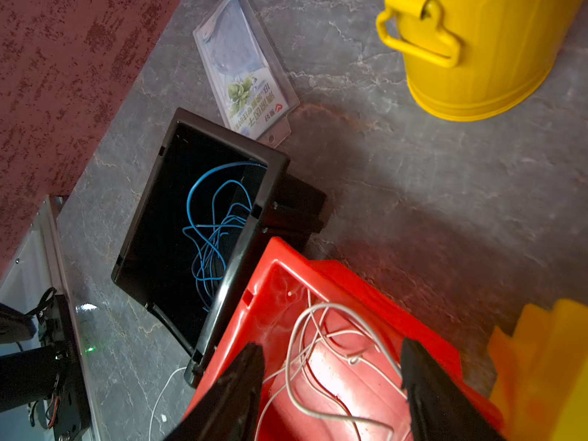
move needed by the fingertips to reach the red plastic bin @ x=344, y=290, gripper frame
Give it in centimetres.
right 0.7 cm, up 0.6 cm, forward 2.8 cm
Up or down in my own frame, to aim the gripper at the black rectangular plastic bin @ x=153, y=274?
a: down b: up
a: down
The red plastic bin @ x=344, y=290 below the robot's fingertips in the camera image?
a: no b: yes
a: no
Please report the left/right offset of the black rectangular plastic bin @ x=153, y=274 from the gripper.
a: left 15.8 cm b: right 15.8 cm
a: left 15.8 cm
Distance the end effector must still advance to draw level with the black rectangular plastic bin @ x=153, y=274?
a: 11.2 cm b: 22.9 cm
a: 11.2 cm
